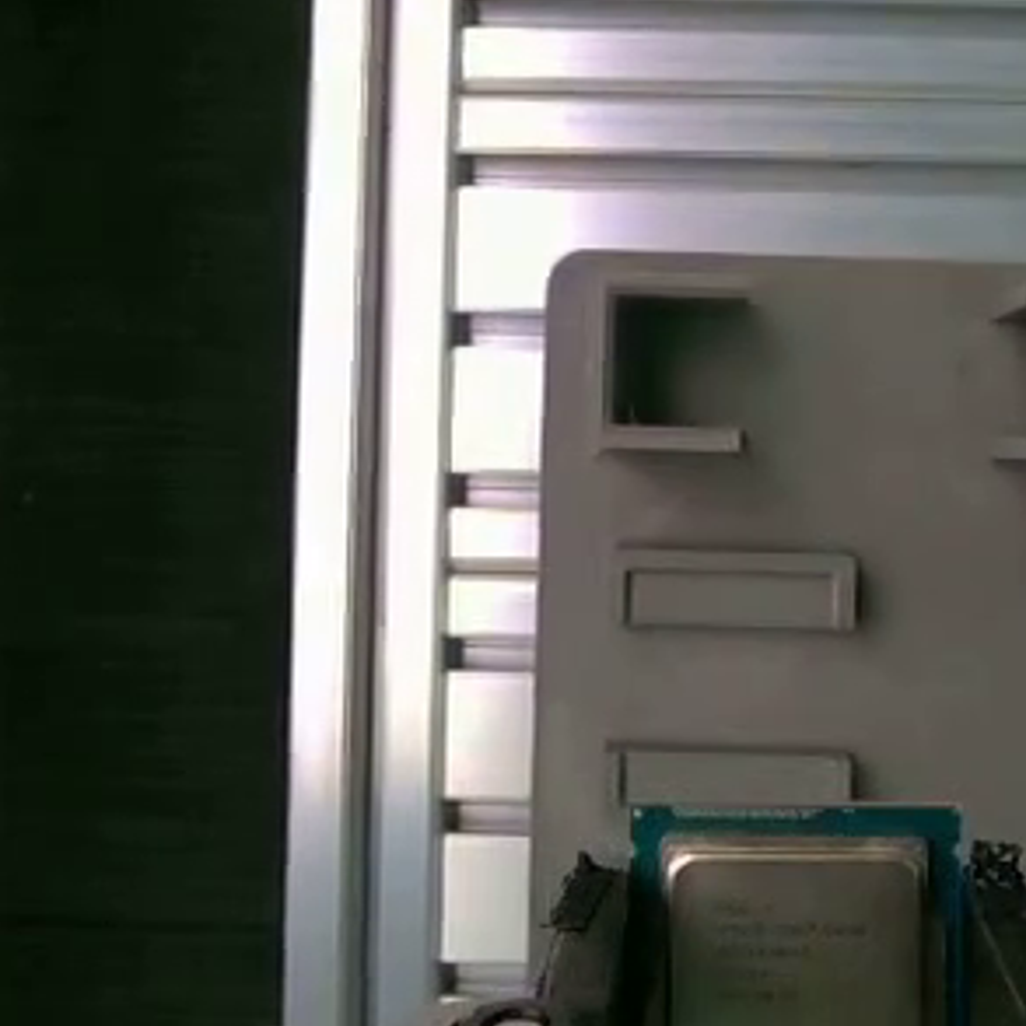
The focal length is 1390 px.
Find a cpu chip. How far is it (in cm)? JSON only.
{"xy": [800, 982], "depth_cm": 14.7}
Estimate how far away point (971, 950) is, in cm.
14.2
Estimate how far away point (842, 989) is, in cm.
14.7
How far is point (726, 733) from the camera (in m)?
0.332
